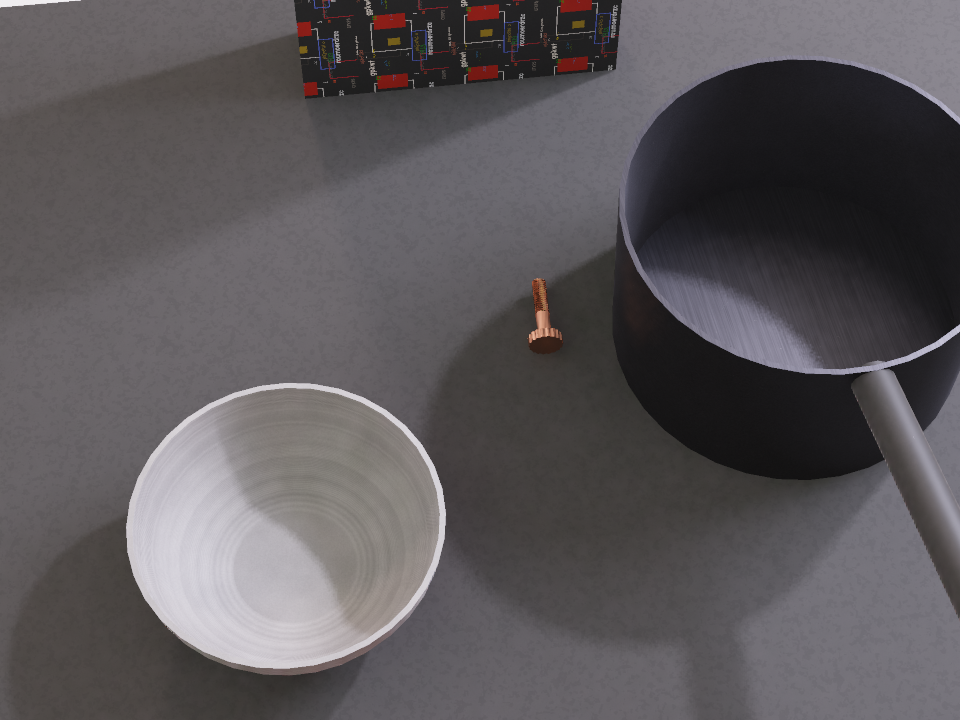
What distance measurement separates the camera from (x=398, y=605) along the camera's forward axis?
1.047 m

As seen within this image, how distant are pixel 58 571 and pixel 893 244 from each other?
49.9 cm

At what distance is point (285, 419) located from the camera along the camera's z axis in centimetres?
108.9

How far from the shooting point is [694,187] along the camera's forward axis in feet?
3.888

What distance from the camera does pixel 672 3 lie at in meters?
1.284

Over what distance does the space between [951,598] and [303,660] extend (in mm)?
319

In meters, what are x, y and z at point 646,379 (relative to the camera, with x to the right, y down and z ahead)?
(0.089, 0.010, 1.106)

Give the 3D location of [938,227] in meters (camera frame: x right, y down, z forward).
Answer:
(0.255, -0.074, 1.154)

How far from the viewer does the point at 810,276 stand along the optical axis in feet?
3.851

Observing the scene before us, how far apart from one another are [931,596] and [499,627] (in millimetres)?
225

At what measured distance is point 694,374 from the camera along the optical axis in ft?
3.463

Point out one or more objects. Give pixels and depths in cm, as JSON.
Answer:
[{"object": "bolt", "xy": [544, 331], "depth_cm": 113.7}, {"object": "pot", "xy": [798, 272], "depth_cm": 117.5}]

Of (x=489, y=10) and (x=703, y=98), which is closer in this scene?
(x=703, y=98)

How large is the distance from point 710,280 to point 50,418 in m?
0.374

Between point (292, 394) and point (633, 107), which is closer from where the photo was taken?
point (292, 394)

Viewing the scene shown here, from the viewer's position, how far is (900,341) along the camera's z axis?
3.778ft

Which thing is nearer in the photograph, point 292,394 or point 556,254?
point 292,394

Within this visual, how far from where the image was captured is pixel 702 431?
43.19 inches
